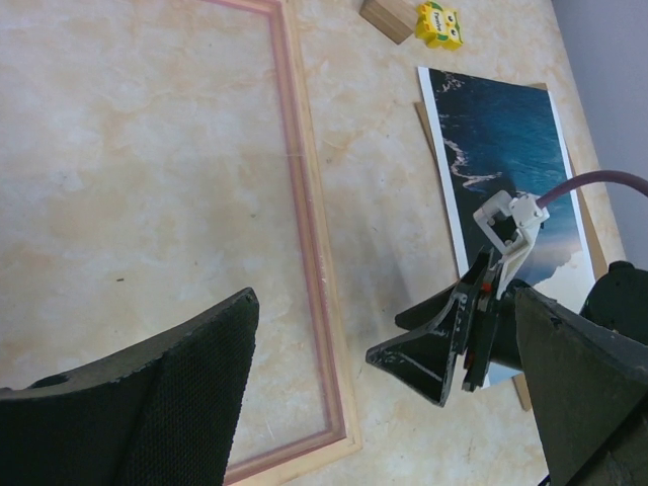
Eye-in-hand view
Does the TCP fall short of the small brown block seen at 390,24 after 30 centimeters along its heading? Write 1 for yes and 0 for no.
1
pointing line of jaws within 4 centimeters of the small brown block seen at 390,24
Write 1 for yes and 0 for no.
0
